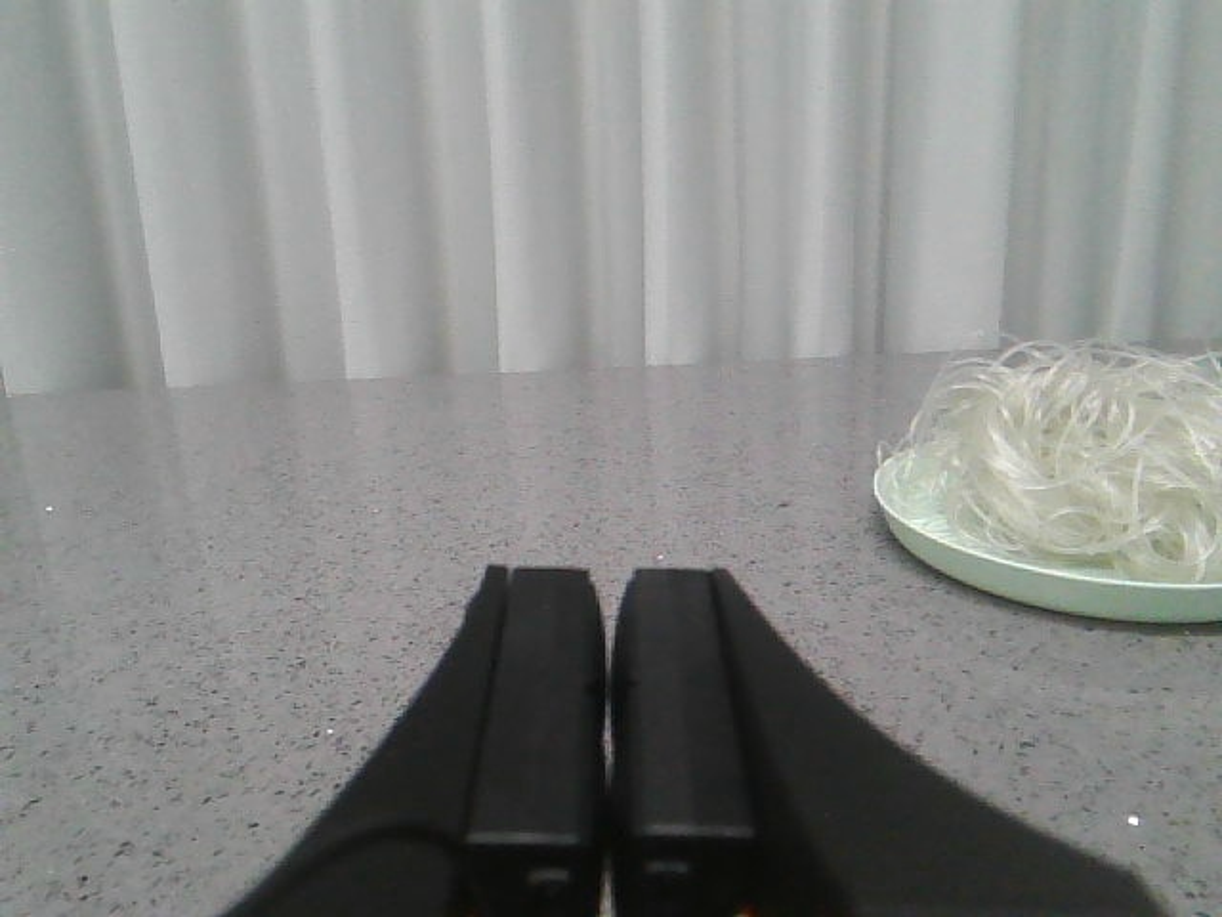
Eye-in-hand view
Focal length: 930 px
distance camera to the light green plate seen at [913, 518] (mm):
426
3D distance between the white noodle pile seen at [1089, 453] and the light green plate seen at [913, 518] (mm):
82
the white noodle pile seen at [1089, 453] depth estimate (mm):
369
